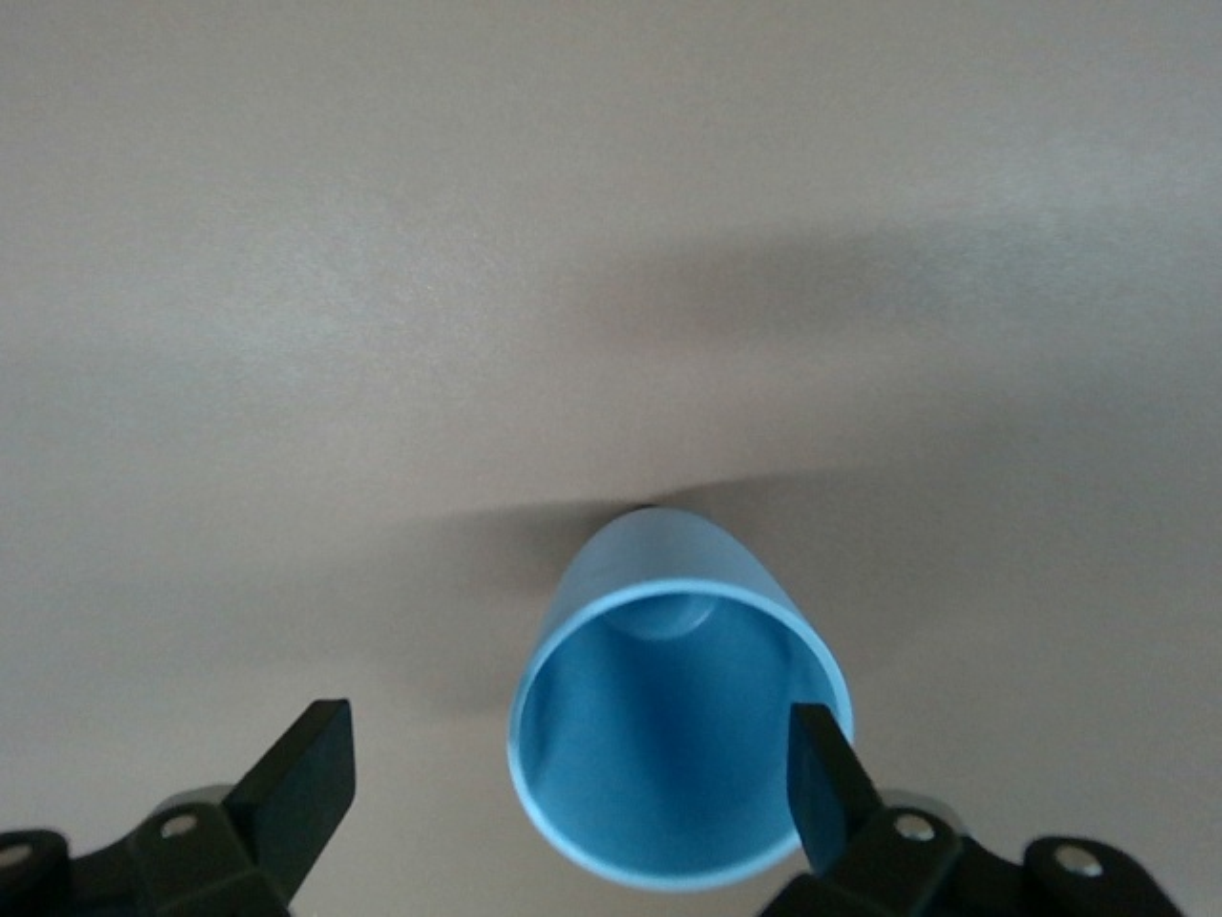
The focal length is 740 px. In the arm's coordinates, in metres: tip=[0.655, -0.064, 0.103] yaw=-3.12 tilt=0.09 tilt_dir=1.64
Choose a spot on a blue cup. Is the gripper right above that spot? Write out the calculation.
Blue cup: at (673, 660)
Going straight down, the gripper lands at: (586, 591)
Offset right in the picture ≈ 0.029 m
Offset up in the picture ≈ -0.020 m
Picture right, in the arm's axes = (cos(yaw), sin(yaw)) = (cos(-3.12), sin(-3.12)) = (-1.000, -0.022)
Picture up, in the arm's axes = (-sin(yaw), cos(yaw)) = (0.022, -1.000)
Move = offset right × picture right + offset up × picture up = 0.029 × (-1.000, -0.022) + (-0.020) × (0.022, -1.000) = (-0.029, 0.019) m
New position = tip + move = (0.655, -0.064) + (-0.029, 0.019) = (0.626, -0.045) m
Length of the move = √((-0.029)² + 0.019²) = 0.035 m
Lined up (within 0.02 m)? 0.035 ≥ 0.02, so no
